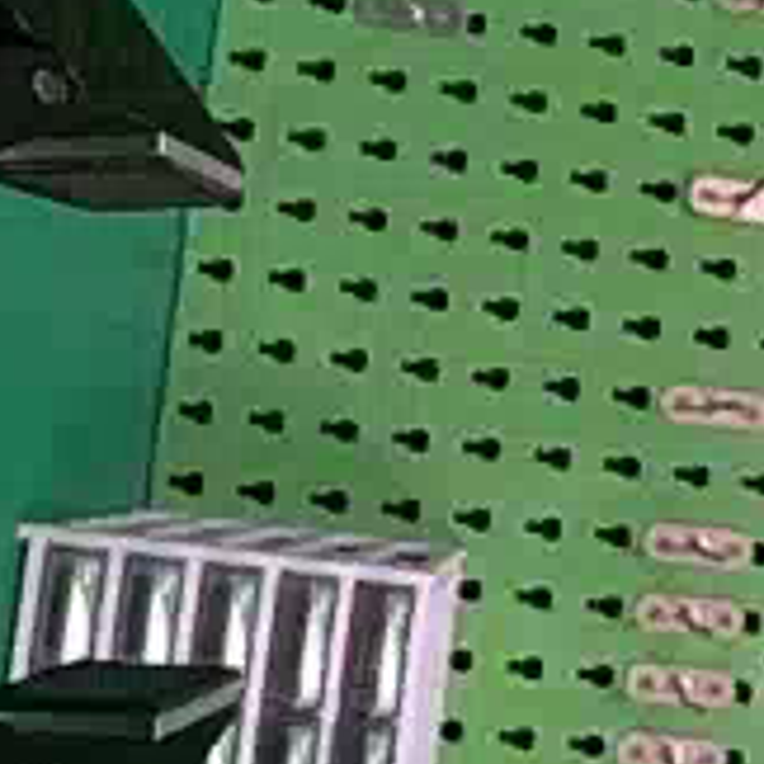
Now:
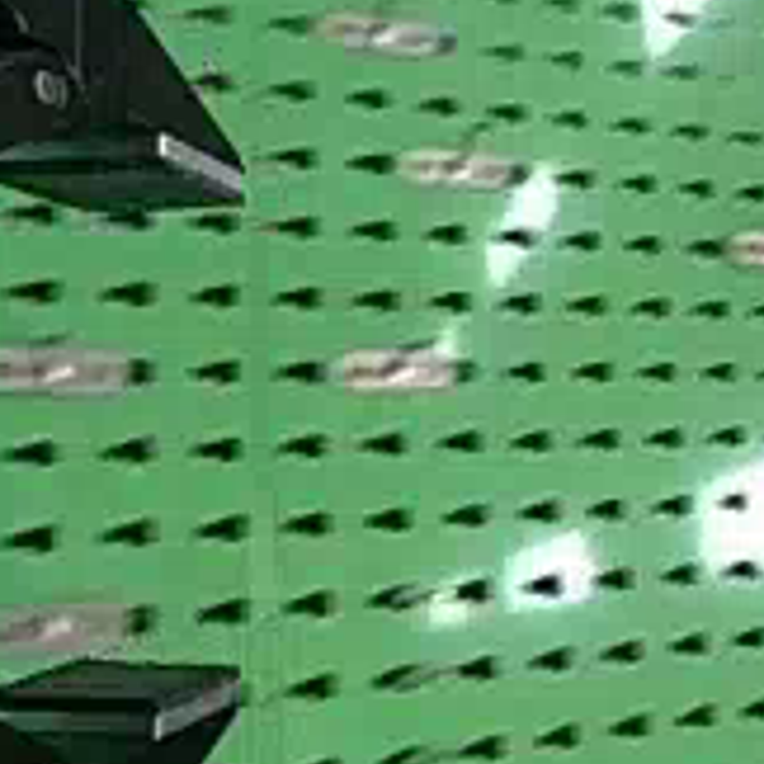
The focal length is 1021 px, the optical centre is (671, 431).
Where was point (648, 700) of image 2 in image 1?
out of view
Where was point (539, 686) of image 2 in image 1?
out of view
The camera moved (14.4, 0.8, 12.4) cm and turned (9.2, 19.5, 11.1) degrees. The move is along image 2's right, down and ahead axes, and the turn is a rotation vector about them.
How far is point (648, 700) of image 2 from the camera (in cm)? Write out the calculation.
In image 1: out of view, so can't triangulate
Estimated depth ≈ 69.1 cm
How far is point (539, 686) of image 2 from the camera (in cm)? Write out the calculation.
In image 1: out of view, so can't triangulate
Estimated depth ≈ 66.5 cm
